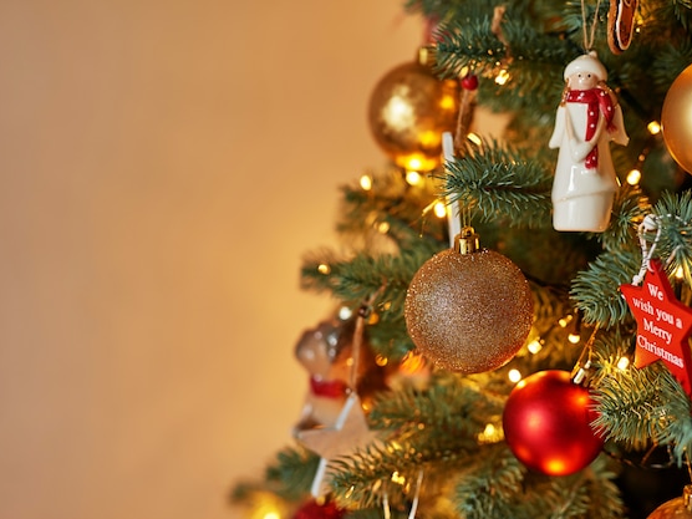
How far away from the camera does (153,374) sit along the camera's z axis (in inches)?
48.2

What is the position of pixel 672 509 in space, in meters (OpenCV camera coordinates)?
(0.20, 0.15, 0.50)

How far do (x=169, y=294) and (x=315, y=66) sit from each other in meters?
0.42

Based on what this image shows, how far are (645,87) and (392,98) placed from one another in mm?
236

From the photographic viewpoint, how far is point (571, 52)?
647mm

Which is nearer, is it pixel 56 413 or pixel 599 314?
pixel 599 314

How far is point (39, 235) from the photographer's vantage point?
3.67 feet

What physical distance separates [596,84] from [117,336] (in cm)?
86

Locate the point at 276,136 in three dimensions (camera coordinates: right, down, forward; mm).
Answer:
(-108, -194, 1274)

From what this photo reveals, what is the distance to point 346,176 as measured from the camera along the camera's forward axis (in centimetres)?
133

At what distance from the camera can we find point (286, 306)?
1.32 metres

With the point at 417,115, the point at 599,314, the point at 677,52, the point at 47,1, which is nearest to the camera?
the point at 599,314

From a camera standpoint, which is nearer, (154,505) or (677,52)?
(677,52)

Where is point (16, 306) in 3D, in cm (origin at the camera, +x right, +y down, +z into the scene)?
(-45, 6, 112)

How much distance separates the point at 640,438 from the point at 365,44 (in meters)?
0.95

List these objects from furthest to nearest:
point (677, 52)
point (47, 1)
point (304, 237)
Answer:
point (304, 237)
point (47, 1)
point (677, 52)

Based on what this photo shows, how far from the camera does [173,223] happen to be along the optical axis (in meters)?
1.21

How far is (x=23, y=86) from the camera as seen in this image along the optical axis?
3.56 feet

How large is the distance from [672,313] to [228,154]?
2.88 feet

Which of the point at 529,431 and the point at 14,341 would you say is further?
the point at 14,341

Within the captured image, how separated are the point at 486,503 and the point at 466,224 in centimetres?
22

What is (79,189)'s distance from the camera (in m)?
1.13

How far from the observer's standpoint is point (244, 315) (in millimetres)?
1285
